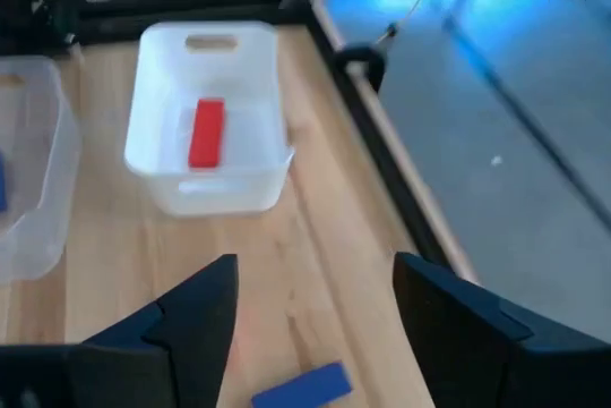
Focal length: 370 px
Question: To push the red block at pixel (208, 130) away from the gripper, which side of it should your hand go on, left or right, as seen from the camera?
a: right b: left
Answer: a

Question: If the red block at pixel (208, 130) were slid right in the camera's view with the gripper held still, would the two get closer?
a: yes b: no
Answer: a

